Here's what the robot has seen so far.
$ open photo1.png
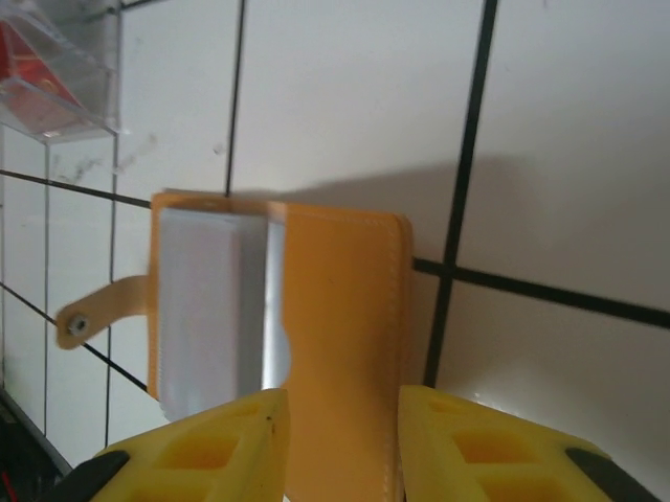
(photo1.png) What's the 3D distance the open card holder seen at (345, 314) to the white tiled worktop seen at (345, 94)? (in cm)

7.1cm or so.

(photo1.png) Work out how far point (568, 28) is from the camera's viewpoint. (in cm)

It's 9.6cm away.

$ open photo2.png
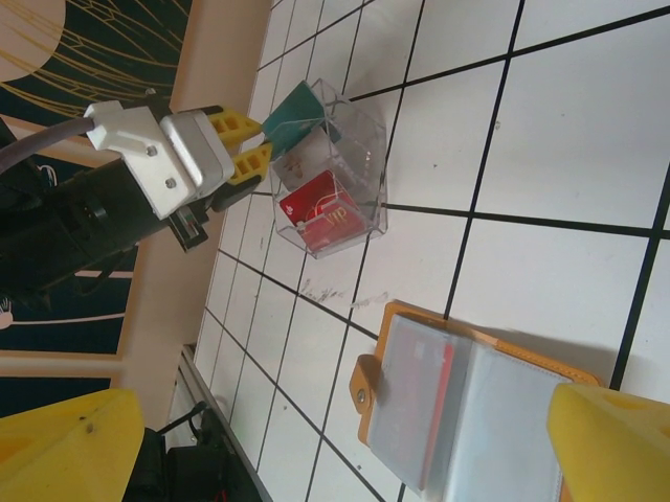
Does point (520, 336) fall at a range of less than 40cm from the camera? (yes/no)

yes

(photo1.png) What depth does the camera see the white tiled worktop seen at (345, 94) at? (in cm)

It's about 13.5cm away.

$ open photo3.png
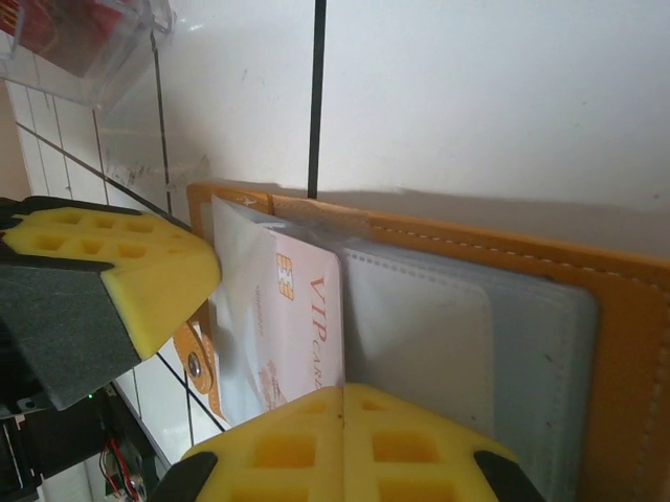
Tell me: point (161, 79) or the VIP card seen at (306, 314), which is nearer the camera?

The VIP card seen at (306, 314) is in front.

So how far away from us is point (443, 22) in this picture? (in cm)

Maybe 7.6cm.

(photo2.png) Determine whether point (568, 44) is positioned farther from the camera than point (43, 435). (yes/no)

yes

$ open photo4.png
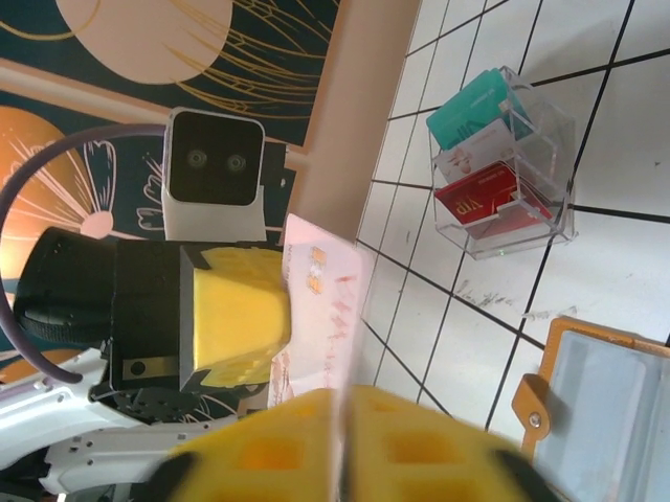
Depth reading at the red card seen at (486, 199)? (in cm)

Roughly 31.8cm from the viewpoint.

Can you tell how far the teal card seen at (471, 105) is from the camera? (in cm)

Around 32.5cm.

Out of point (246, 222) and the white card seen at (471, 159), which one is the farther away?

My answer is the white card seen at (471, 159).

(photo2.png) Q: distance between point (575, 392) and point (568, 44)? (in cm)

I'd say 21.0cm.

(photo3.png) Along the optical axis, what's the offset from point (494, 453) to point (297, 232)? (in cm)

It's 4.4cm deeper.

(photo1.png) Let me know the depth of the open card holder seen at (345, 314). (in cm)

Maybe 12.3cm.

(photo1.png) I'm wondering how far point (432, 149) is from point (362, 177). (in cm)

It's about 2.5cm.

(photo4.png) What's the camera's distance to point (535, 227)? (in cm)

30.0cm or so.

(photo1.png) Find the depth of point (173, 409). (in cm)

Roughly 18.1cm.

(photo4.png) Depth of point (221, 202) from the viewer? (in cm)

It's 19.7cm away.

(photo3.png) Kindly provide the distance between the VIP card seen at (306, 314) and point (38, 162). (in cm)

It comes to 43.6cm.

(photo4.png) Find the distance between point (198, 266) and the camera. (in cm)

The depth is 14.3cm.

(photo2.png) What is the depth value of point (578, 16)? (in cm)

It's about 21.7cm away.

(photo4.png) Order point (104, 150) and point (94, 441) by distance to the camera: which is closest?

Point (94, 441) is closer.

